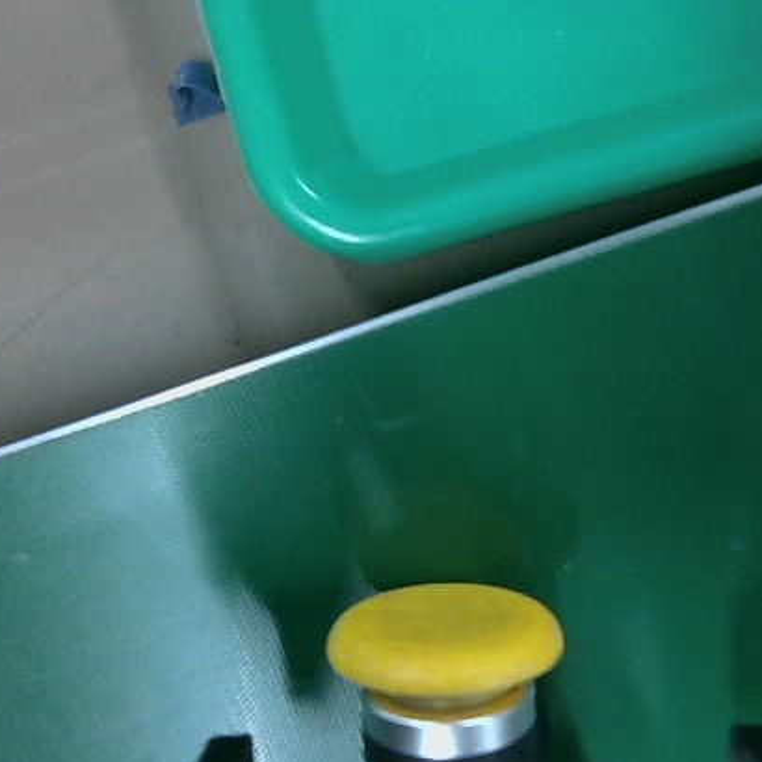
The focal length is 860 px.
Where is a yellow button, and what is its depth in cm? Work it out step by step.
Location: (445, 645)
Endpoints: (328, 645), (562, 645)
Apparent size = 562 - 328 = 234 px
True size: about 3.9 cm
Depth = focal length * true size / apparent size = 860 * 3.9 / 234 = 14.3 cm
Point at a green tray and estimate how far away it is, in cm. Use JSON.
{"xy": [420, 125], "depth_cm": 21.1}
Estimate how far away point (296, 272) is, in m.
0.219
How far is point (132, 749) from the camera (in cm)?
16.3
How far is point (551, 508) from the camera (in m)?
0.157
